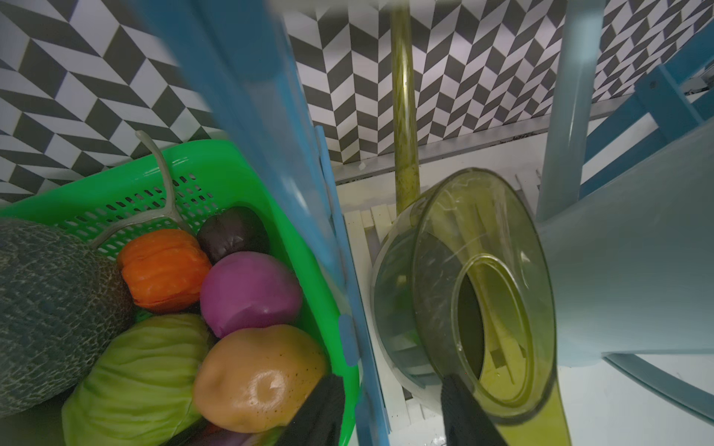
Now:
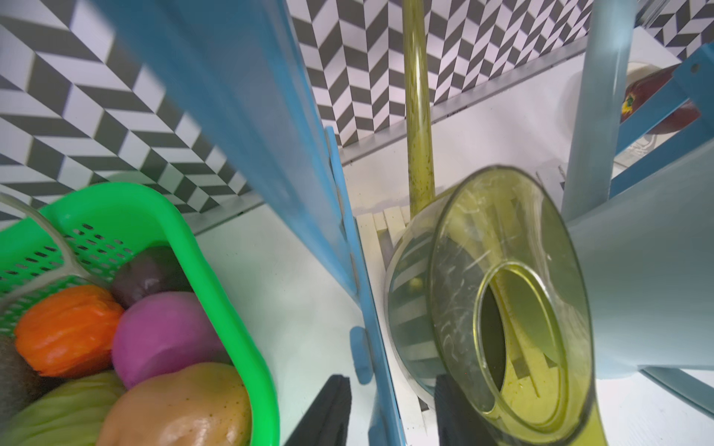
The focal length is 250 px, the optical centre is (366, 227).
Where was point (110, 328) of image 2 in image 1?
[198, 274]
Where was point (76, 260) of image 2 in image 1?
[175, 204]
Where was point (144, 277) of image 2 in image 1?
[230, 233]
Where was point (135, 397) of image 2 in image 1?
[236, 343]
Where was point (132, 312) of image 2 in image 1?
[225, 264]
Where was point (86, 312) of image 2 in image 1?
[182, 255]
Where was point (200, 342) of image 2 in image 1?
[282, 305]
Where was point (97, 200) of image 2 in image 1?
[206, 154]
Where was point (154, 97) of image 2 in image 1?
hidden
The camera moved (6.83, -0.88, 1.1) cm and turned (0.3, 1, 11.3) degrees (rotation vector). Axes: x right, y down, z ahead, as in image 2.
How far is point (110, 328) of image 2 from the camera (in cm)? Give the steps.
Match in image 1: (198, 274)
Lens distortion: small
With the camera's turn undone = (198, 274) rotated by (-0.3, -1, -11.3) degrees = (204, 309)
Shift in x = 204 - 110 = 94 px
Pixels from centre = 204 - 366 = -162 px
Depth = (focal length * move right - pixels from centre * move ahead) / shift = (250 * 6.83 - (-162) * 1.1) / 94 = (1707.5 - (-178.2)) / 94 = 1885.7 / 94 = 20.1 cm
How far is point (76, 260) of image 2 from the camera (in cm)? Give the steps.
Match in image 1: (175, 204)
Lens distortion: small
With the camera's turn undone = (175, 204) rotated by (-0.3, -1, -11.3) degrees = (167, 244)
Shift in x = 167 - 76 = 91 px
Pixels from centre = 167 - 366 = -199 px
Depth = (focal length * move right - pixels from centre * move ahead) / shift = (250 * 6.83 - (-199) * 1.1) / 91 = (1707.5 - (-218.9)) / 91 = 1926.4 / 91 = 21.2 cm
